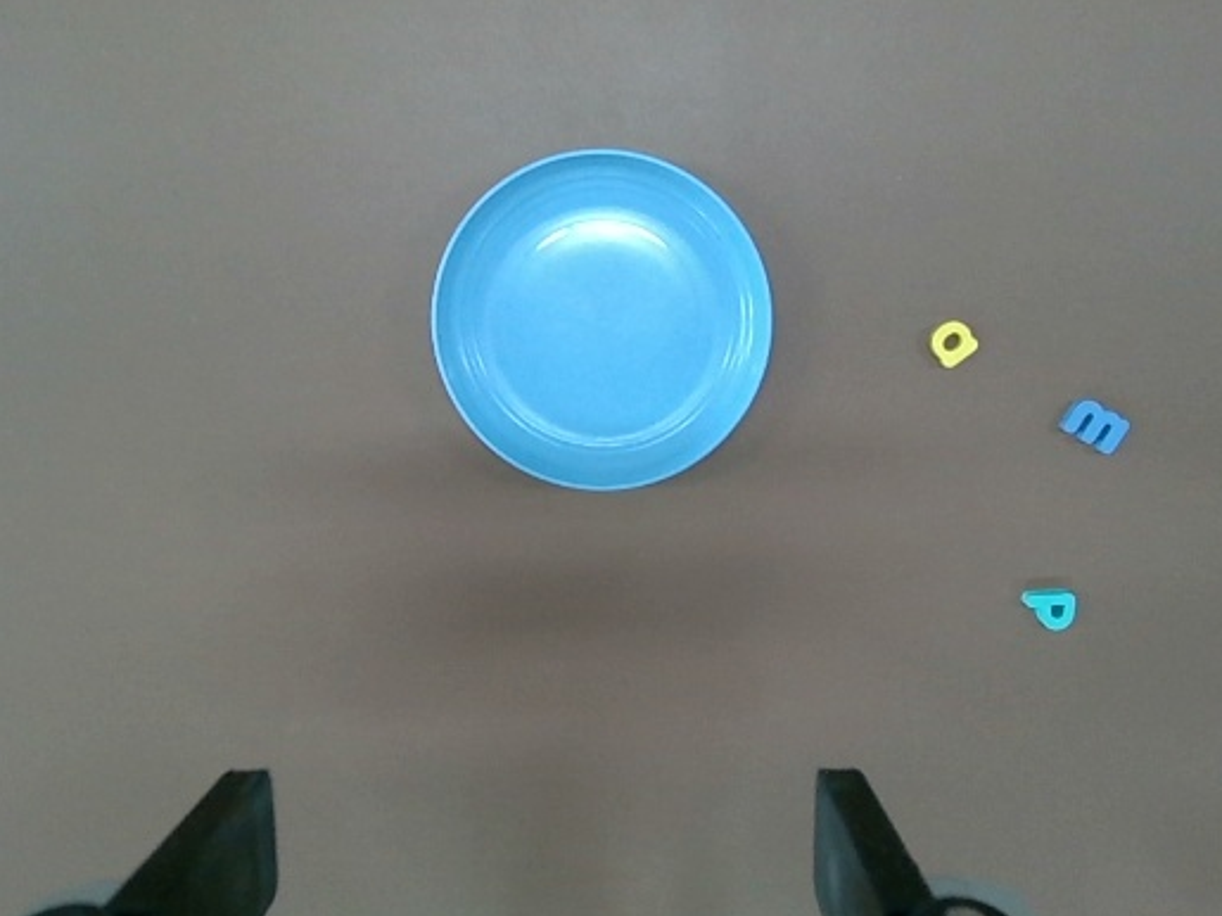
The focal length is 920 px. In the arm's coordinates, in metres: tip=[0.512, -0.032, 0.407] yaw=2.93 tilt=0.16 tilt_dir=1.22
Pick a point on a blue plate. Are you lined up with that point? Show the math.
Blue plate: at (601, 312)
Where the gripper would land: (603, 379)
Error right in the picture ≈ 0.000 m
Error up in the picture ≈ 0.040 m
Picture right, in the arm's axes = (cos(yaw), sin(yaw)) = (cos(2.93), sin(2.93)) = (-0.978, 0.210)
Picture up, in the arm's axes = (-sin(yaw), cos(yaw)) = (-0.210, -0.978)
Move = error right × picture right + error up × picture up = 0.000 × (-0.978, 0.210) + 0.040 × (-0.210, -0.978) = (-0.008, -0.039) m
Goal = tip + move = (0.512, -0.032) + (-0.008, -0.039) = (0.504, -0.071) m
Length of the move = √((-0.008)² + (-0.039)²) = 0.040 m
Lined up (within 0.02 m)? 0.040 ≥ 0.02, so no
